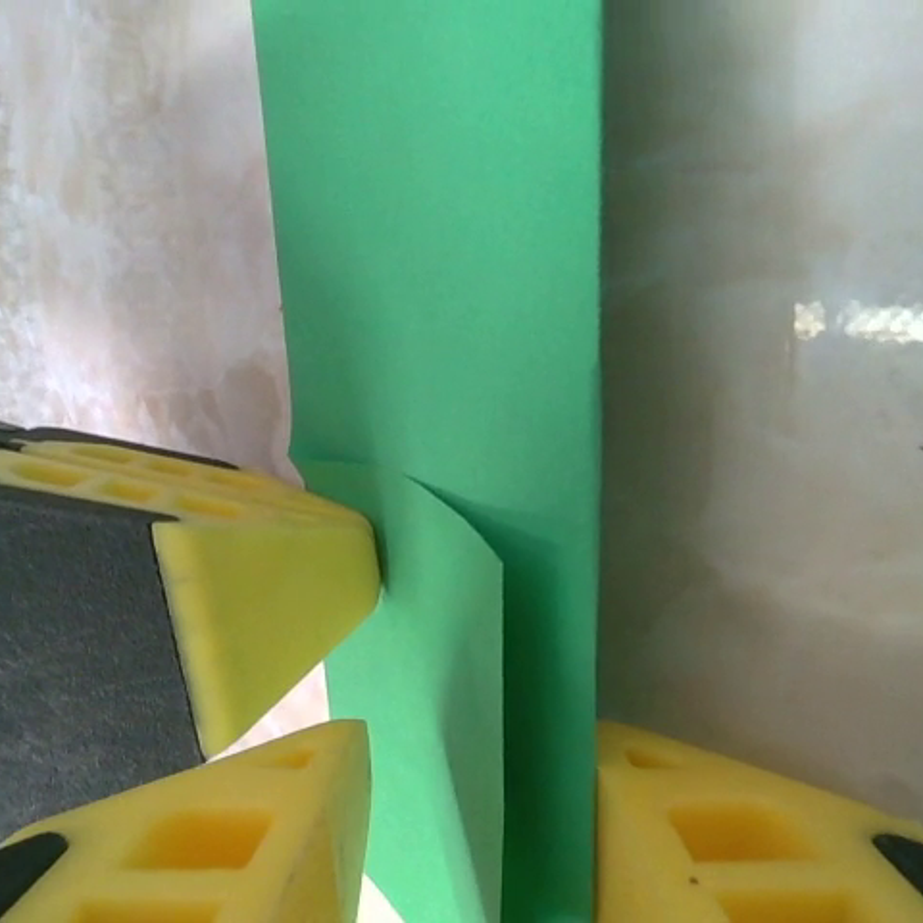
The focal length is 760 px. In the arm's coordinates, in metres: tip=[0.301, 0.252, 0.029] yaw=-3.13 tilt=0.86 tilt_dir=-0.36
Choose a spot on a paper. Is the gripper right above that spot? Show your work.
Paper: pixel (429, 231)
Where the gripper would land: (533, 724)
Gap right in the image ≈ -0.016 m
Gap up in the image ≈ 0.064 m
Image right, in the arm's axes = (cos(yaw), sin(yaw)) = (cos(-3.13), sin(-3.13)) = (-1.000, -0.012)
Image up, in the arm's axes = (-sin(yaw), cos(yaw)) = (0.012, -1.000)
Move = gap right × image right + gap up × image up = -0.016 × (-1.000, -0.012) + 0.064 × (0.012, -1.000) = (0.017, -0.064) m
Target = tip + move = (0.301, 0.252) + (0.017, -0.064) = (0.318, 0.188) m
Distance to move = √(0.017² + (-0.064)²) = 0.066 m
Lined up (within 0.02 m)? 0.066 ≥ 0.02, so no
